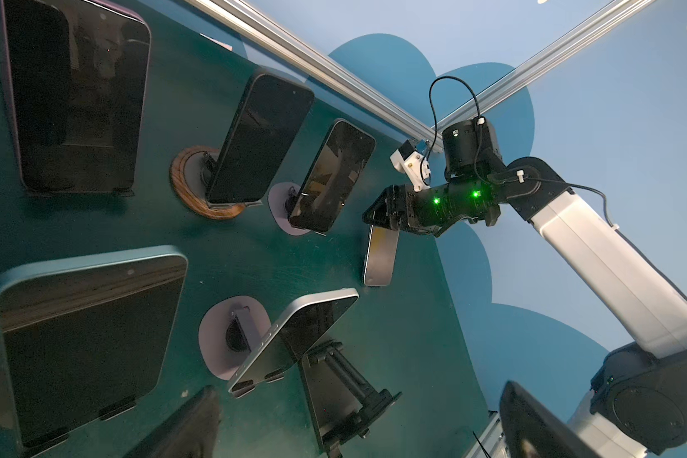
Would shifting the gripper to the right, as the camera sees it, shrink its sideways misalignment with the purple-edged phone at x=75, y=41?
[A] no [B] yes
A
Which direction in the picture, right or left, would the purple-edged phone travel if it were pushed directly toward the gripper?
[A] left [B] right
B
